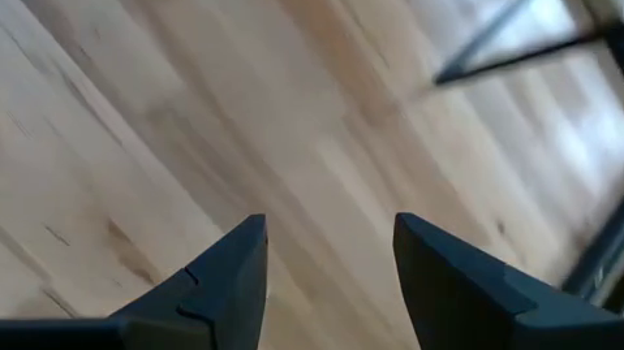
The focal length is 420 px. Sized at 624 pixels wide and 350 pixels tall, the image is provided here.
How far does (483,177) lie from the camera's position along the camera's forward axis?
373 mm

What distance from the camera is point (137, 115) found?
256 millimetres

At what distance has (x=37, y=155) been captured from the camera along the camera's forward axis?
0.23m

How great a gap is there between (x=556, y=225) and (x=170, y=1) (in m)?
0.39

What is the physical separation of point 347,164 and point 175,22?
15.5cm

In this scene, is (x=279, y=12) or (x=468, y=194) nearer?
(x=279, y=12)

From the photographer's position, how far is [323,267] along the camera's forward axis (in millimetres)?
309

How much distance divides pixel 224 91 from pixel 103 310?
0.506ft

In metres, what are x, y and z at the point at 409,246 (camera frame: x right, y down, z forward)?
(0.021, 0.016, 0.095)

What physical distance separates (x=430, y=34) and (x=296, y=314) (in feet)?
0.81

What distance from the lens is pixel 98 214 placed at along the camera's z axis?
0.25 metres

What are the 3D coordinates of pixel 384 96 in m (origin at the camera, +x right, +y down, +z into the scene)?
(0.057, -0.061, 0.330)

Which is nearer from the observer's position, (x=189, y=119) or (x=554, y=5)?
(x=189, y=119)

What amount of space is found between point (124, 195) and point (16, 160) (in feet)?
0.20

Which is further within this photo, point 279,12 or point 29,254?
point 279,12

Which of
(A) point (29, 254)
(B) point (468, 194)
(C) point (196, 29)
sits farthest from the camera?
(B) point (468, 194)

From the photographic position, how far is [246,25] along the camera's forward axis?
284 mm

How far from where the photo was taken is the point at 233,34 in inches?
11.04

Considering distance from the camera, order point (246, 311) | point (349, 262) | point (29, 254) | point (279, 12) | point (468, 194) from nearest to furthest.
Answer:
point (246, 311)
point (29, 254)
point (279, 12)
point (349, 262)
point (468, 194)

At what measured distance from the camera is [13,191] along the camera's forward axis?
22.9cm

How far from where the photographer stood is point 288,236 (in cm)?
29.8

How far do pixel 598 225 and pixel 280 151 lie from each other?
346 millimetres

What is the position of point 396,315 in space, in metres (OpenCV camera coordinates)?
(0.066, 0.109, 0.335)
